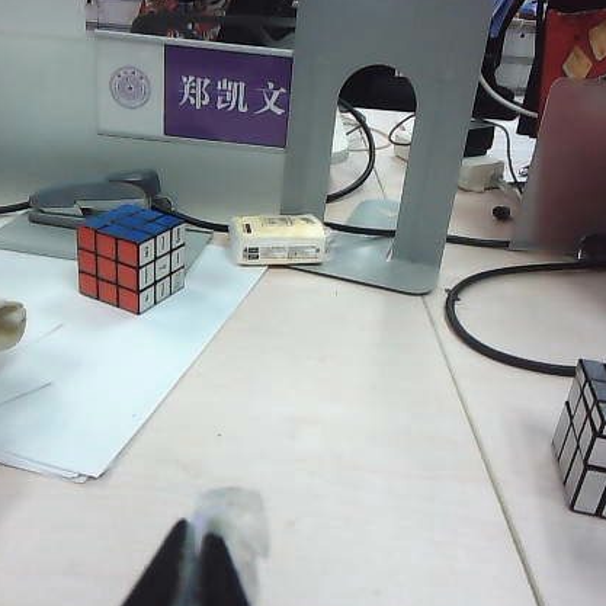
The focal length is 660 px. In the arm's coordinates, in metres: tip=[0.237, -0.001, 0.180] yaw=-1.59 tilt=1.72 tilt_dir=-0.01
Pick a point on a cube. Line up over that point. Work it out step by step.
Cube: at (128, 255)
Going straight down, the gripper lands: below the picture
Offset right in the picture ≈ -0.084 m
Offset up in the picture ≈ 0.357 m
Picture right, in the arm's axes = (cos(yaw), sin(yaw)) = (cos(-1.59), sin(-1.59)) = (-0.019, -1.000)
Picture up, in the arm's axes = (-sin(yaw), cos(yaw)) = (1.000, -0.019)
Move = offset right · picture right + offset up · picture up = -0.084 · (-0.019, -1.000) + 0.357 · (1.000, -0.019) = (0.359, 0.077) m
Target = tip + move = (0.237, -0.001) + (0.359, 0.077) = (0.596, 0.076) m
Distance to move = √(0.359² + 0.077²) = 0.367 m
Lined up already (within 0.02 m)? 0.367 ≥ 0.02, so no
